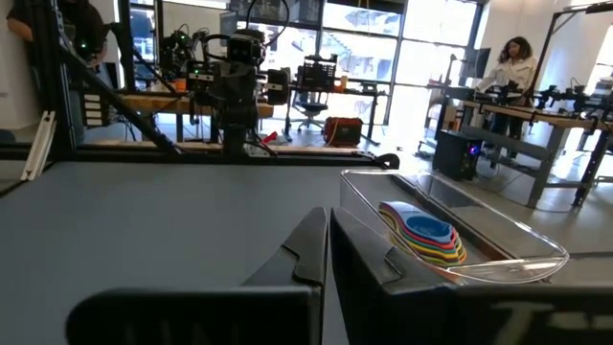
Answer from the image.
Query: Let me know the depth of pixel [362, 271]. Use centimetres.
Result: Around 6.9 cm.
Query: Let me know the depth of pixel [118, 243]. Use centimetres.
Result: Around 39.5 cm.
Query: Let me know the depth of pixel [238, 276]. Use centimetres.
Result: Around 35.6 cm.
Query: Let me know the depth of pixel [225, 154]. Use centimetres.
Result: Around 75.4 cm.
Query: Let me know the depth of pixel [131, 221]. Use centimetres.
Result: Around 45.1 cm.
